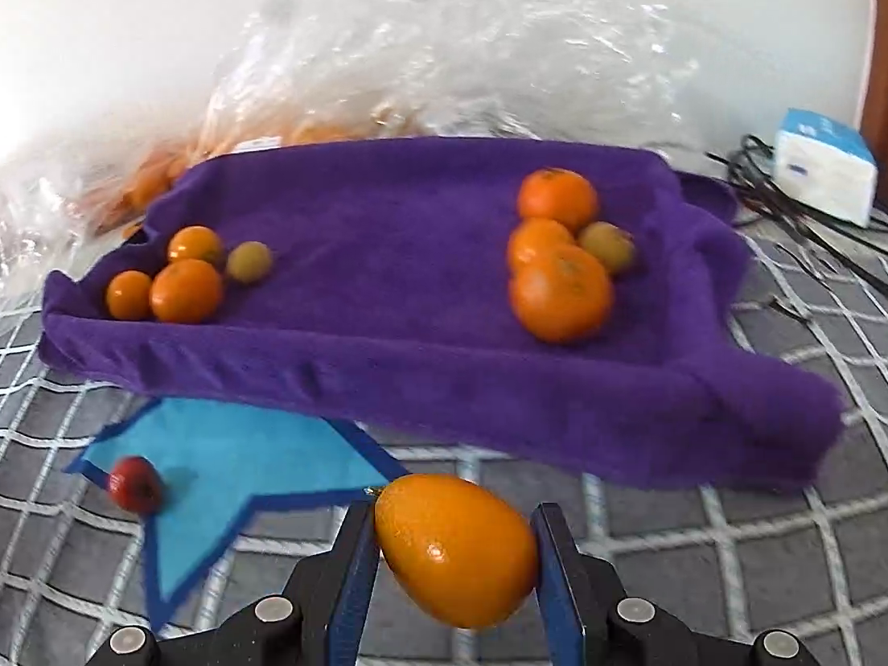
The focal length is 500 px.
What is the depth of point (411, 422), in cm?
18.0
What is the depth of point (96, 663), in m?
0.055
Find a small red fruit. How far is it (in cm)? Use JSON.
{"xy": [136, 484], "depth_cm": 15.9}
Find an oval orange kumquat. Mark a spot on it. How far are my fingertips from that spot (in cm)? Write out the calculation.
Where the fingertips would meet: at (458, 527), depth: about 12.9 cm
Oval orange kumquat: at (458, 547), depth: about 9.9 cm
Forward = object depth - fingertip depth = 9.9 - 12.9 = -3.0 cm
Right of the fingertips: about 0.0 cm
Down from the fingertips: about -0.4 cm
Total distance = sqrt(forward^2 + right^2 + down^2) = sqrt((-3.0)^2 + 0.0^2 + (-0.4)^2) = 3.0 cm
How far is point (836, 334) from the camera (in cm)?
19.7
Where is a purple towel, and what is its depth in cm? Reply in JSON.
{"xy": [397, 293], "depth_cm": 23.7}
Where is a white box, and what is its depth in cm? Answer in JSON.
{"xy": [828, 173], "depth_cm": 27.2}
